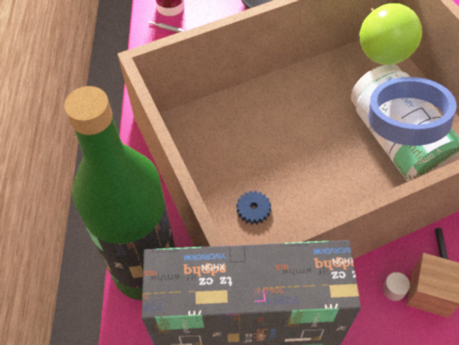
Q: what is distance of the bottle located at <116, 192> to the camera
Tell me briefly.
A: It's roughly 46cm from the lens.
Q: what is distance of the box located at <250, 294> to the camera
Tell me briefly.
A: It's roughly 44cm from the lens.
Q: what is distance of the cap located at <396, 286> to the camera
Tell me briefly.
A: It's roughly 62cm from the lens.
